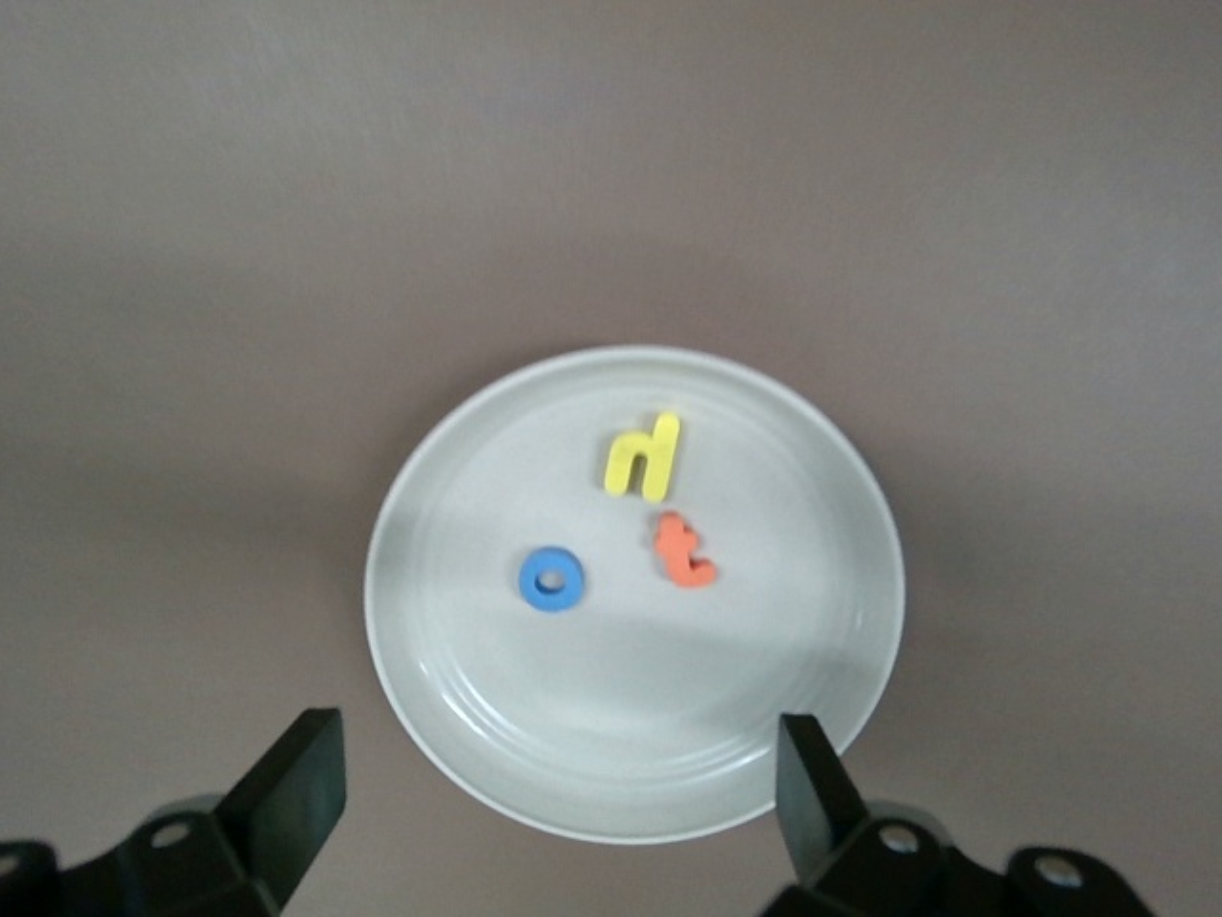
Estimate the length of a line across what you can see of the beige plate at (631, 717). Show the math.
True size ~ 20.0 cm
Edges: (426, 754), (841, 432)
Size in pixels = sqrt((841 - 426)**2 + (754 - 432)**2) = 525 px
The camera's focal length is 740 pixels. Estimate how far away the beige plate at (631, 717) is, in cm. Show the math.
Distance from the camera = focal length * true size / size in pixels = 740 * 20.0 / 525 = 28.2 cm
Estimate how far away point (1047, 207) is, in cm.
26.2
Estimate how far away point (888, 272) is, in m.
0.27
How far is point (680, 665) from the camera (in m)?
0.30
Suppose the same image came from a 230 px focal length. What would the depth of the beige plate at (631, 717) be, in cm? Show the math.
Distance from the camera = focal length * true size / size in pixels = 230 * 20.0 / 525 = 8.8 cm
